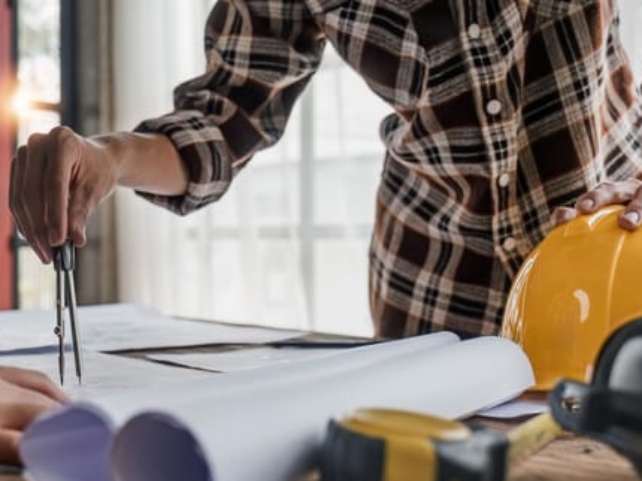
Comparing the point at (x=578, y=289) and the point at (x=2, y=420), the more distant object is the point at (x=578, y=289).
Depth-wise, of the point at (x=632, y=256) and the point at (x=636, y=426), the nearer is the point at (x=636, y=426).
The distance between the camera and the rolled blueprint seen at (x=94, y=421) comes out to 1.13 m.
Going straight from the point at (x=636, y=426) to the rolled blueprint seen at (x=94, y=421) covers 0.44 m.
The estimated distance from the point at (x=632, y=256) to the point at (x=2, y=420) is 0.66 m.
